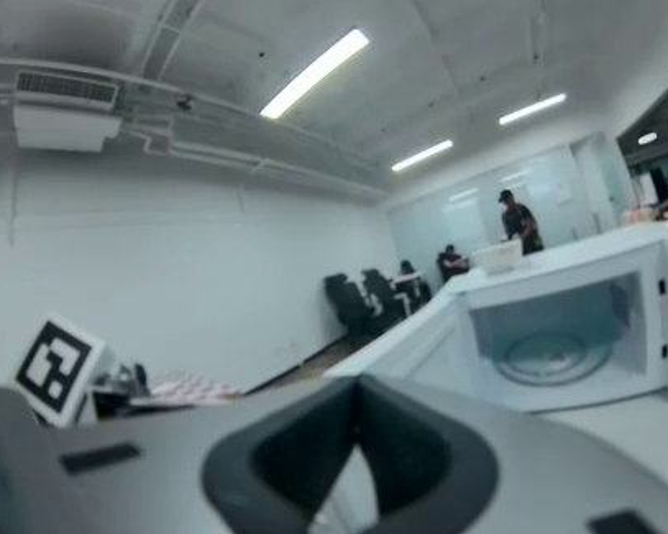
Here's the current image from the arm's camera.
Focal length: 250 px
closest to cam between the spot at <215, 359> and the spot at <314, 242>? The spot at <215, 359>.
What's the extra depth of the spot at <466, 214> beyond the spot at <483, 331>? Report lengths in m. 4.38m.
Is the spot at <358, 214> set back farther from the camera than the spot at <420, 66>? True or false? True.
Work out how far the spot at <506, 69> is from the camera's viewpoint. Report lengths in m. 3.07m.
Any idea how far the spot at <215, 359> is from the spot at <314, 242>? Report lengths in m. 2.39m.
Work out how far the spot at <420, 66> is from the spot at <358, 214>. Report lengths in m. 3.14m.
